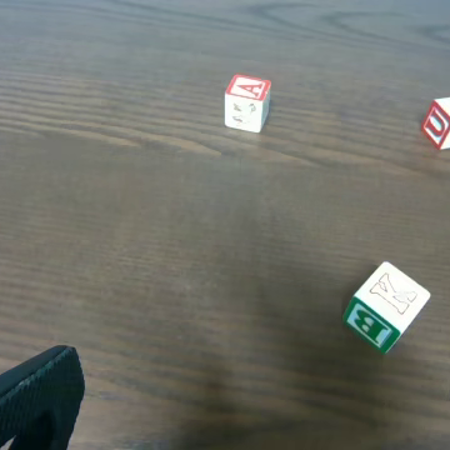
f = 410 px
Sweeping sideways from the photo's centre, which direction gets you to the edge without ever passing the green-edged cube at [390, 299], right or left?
left
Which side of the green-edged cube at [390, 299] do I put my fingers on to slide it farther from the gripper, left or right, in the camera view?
left
